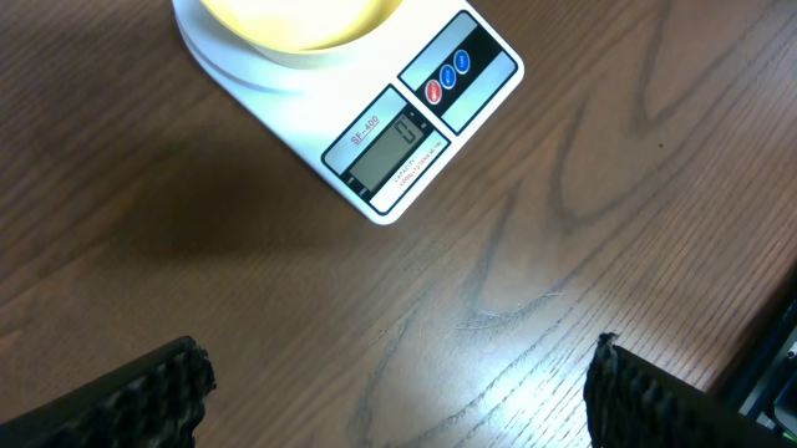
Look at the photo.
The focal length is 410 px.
Q: From the tips of the fingers, how far forward along the approach axis is the scale seen at <380, 113>?
A: 7.6 inches.
Q: How far must I translate sideways so my jaws align with the scale seen at <380, 113>?
A: Left by 0.5 inches.
Q: The scale seen at <380, 113>: how far above or below the gripper axis, as the wrist camera sees it?
A: Up by 0.9 inches.
